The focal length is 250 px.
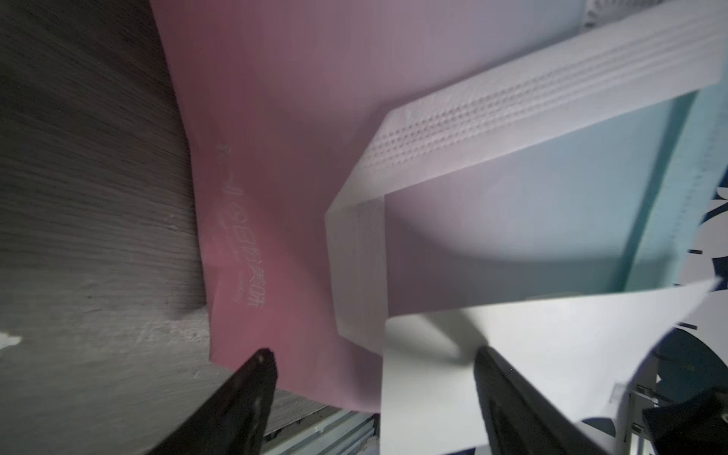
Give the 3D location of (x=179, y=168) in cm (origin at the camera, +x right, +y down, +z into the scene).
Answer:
(-11.6, -2.8, 15.3)

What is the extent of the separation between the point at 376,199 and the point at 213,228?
0.367 ft

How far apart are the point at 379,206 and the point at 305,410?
0.293 m

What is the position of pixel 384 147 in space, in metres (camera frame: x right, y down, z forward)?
(0.005, -0.023, 0.088)

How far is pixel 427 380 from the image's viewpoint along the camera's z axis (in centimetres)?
10.3

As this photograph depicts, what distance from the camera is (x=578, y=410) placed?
0.421ft

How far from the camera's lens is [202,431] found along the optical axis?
0.208 feet

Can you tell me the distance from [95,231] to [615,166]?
223 mm

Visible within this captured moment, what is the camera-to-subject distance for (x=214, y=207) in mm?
144

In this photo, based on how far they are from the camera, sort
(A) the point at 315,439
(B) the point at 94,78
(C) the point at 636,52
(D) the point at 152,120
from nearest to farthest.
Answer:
(C) the point at 636,52 < (B) the point at 94,78 < (D) the point at 152,120 < (A) the point at 315,439

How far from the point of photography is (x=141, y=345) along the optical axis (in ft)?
0.492

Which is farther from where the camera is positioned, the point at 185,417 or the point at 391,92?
the point at 185,417

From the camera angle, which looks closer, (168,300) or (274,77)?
(274,77)

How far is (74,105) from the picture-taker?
0.116 meters

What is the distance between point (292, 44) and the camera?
8.9cm

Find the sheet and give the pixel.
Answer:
(512, 355)

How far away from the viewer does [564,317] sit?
97 millimetres

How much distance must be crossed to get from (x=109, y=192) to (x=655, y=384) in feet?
3.061
